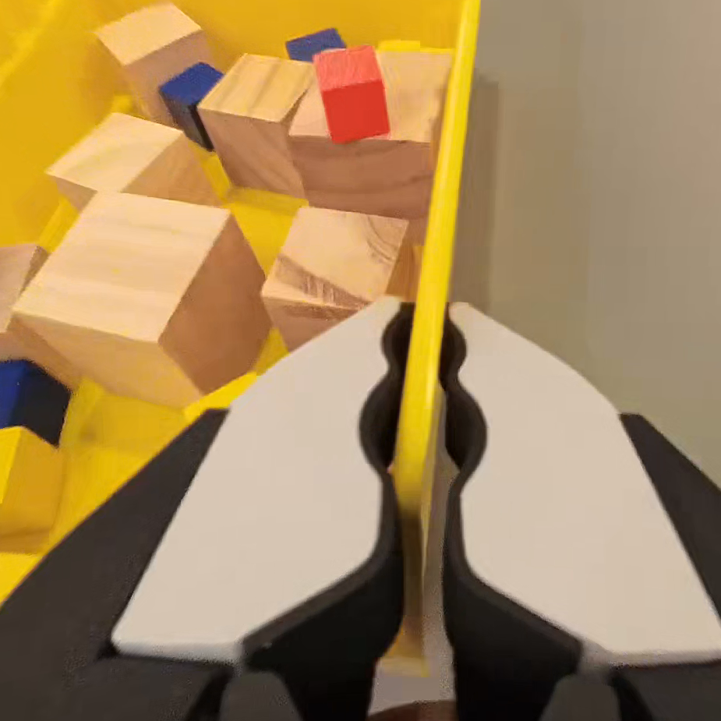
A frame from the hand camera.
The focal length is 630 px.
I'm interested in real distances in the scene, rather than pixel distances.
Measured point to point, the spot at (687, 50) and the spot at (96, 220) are 27 cm apart.
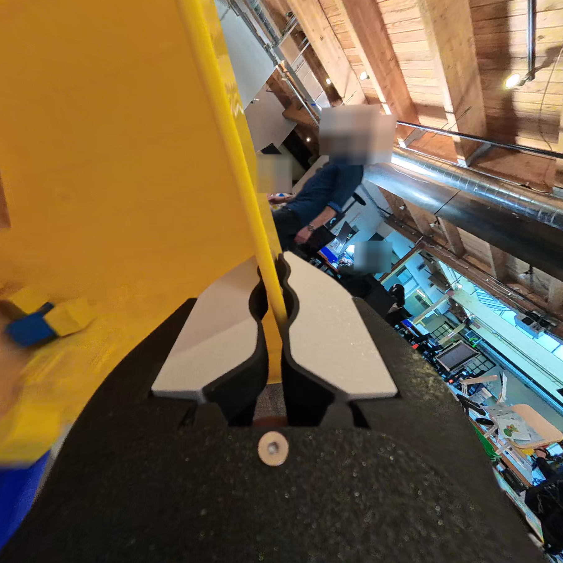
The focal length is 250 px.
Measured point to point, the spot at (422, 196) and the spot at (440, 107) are 127 cm apart.
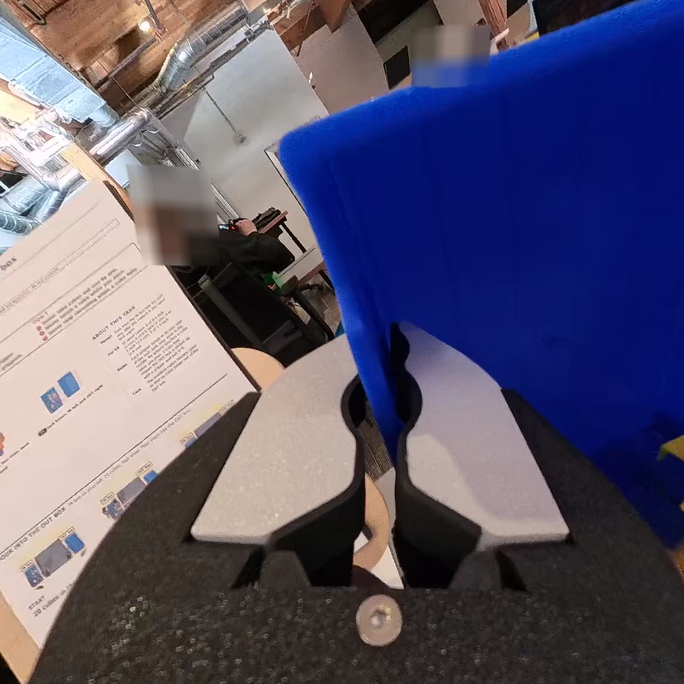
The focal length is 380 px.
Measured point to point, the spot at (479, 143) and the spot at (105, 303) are 37 cm apart.
